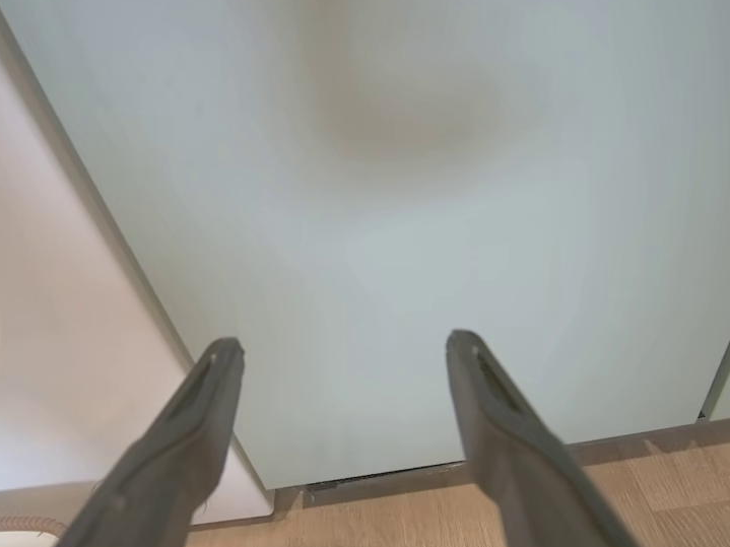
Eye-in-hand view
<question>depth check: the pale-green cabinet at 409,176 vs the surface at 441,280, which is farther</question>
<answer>The surface at 441,280.</answer>
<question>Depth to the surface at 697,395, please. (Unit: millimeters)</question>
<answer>445 mm.</answer>
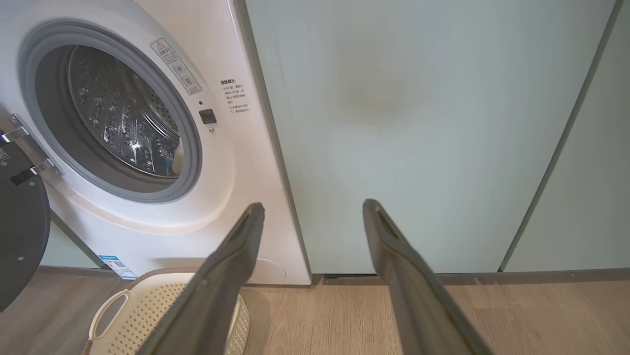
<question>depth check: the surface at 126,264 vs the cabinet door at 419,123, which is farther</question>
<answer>The surface at 126,264.</answer>
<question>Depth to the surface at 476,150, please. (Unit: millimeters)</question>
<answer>357 mm.</answer>
